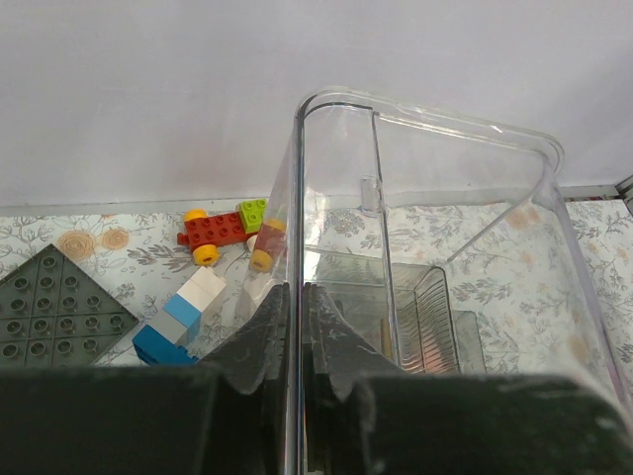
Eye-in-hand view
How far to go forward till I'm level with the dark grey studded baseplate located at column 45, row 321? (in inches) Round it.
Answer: 5 in
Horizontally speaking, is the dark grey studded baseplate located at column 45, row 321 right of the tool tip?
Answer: no
